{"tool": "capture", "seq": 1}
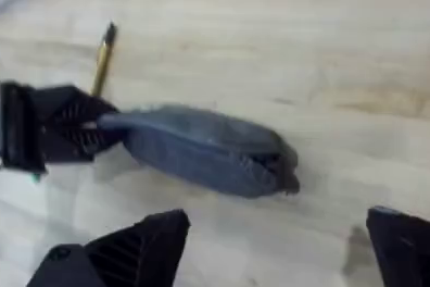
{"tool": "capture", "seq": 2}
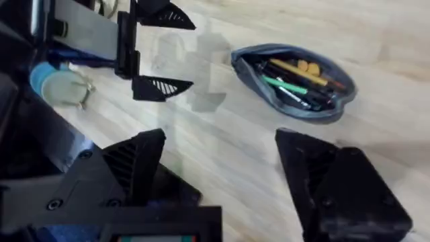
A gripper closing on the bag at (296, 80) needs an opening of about 12 centimetres.
